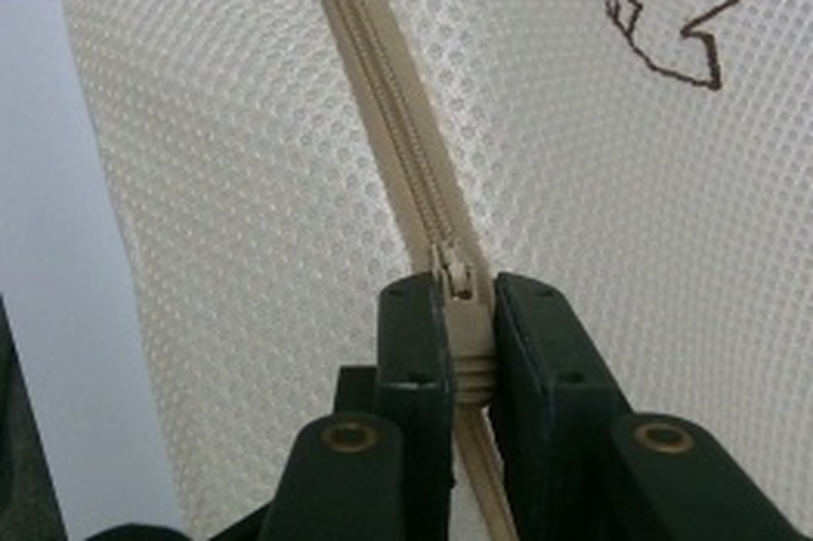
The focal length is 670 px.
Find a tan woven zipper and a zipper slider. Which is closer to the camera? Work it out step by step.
Tan woven zipper: pixel (409, 149), depth ≈ 11.7 cm
Zipper slider: pixel (468, 323), depth ≈ 9.7 cm
Compare the depths: 9.7 < 11.7
Answer: zipper slider
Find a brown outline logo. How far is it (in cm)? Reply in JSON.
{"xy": [659, 20], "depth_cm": 16.9}
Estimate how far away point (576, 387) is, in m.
0.073
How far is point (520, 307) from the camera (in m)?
0.091
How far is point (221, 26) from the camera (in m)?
0.143
